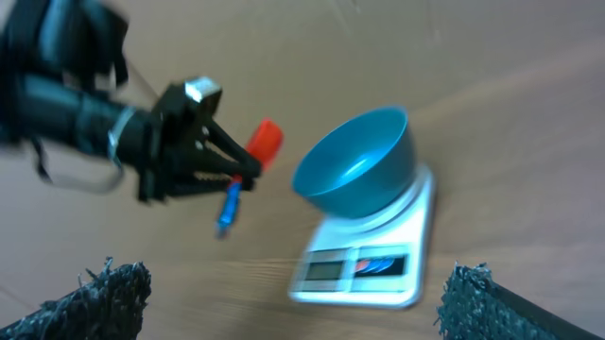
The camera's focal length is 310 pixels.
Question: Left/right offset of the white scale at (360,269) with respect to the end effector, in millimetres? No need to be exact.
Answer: 64 millimetres right.

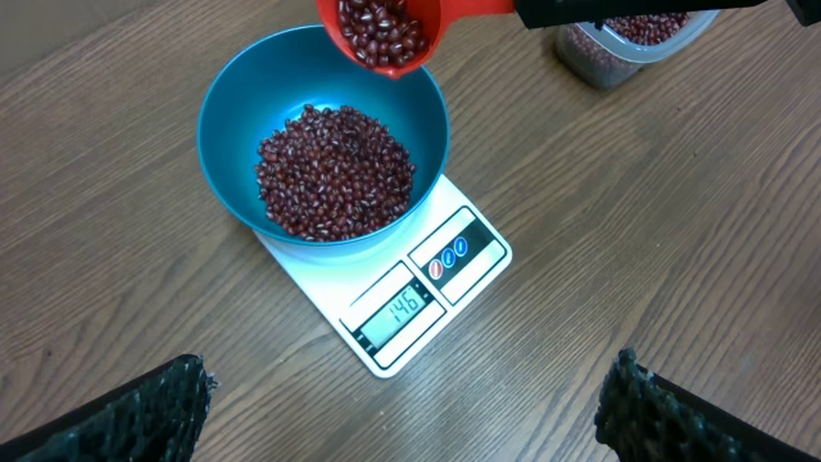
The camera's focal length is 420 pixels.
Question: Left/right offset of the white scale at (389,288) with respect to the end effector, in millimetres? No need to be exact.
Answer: 18 millimetres left.

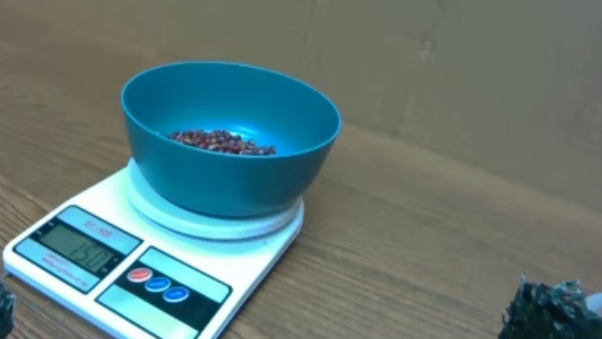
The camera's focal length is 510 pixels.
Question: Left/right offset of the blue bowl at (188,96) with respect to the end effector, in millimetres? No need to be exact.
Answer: 68 millimetres left.

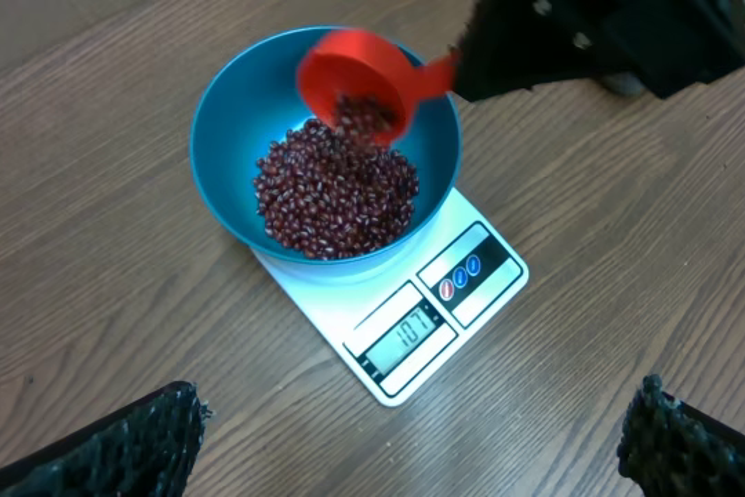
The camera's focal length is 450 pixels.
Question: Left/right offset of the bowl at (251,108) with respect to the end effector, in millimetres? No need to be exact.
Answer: 120 millimetres left.

